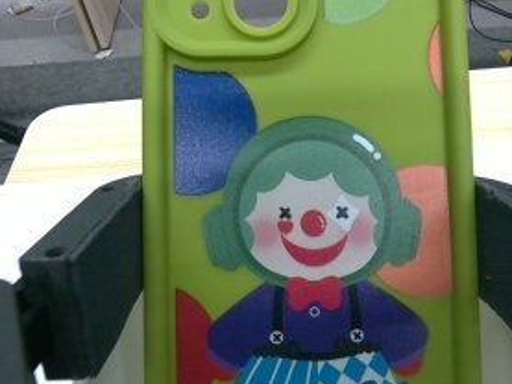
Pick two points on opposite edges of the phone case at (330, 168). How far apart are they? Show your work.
Actual size ≈ 6.9 cm
Edge pixels: (145, 170), (470, 168)
Size in the image = √((470 − 145)² + (170 − 168)²) = 325 px
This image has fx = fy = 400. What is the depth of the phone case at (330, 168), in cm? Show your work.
Distance = focal length × actual size / size in the image = 400 × 6.9 / 325 = 8.5 cm
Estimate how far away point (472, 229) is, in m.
0.09
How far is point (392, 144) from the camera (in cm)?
8.5
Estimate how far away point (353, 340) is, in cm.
8.5
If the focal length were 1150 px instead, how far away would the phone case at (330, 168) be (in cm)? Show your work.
Distance = focal length × actual size / size in the image = 1150 × 6.9 / 325 = 24.4 cm
